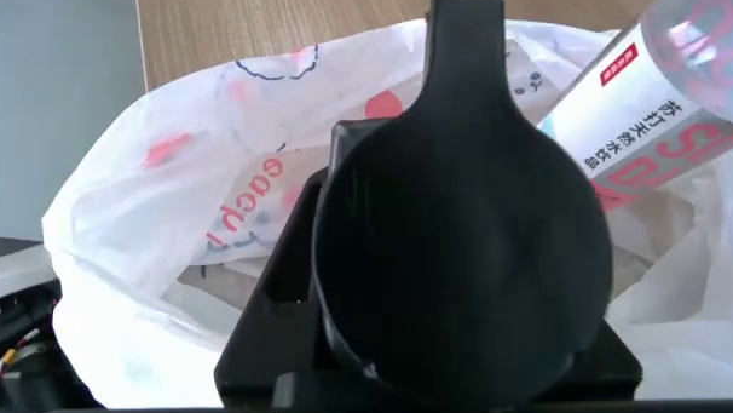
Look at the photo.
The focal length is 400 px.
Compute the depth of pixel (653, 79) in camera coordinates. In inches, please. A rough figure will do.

5 inches.

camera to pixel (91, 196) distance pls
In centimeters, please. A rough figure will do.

16 centimeters.

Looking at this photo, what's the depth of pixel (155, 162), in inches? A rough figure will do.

7 inches.

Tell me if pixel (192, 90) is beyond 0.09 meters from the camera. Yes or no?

Yes.

